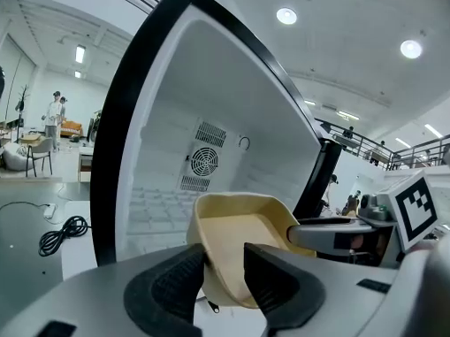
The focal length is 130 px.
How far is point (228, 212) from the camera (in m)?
0.168
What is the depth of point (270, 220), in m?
0.201
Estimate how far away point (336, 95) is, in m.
3.619
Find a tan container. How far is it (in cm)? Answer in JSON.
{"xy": [226, 220], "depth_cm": 16.4}
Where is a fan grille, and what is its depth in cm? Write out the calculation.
Position in the image: (205, 159)
Edges: (204, 148), (204, 176)
Size in pixels = 176 - 148 = 28 px
Real size ≈ 7.8 cm
Distance from the camera = focal length * real size / size in pixels = 130 * 7.8 / 28 = 36.2 cm
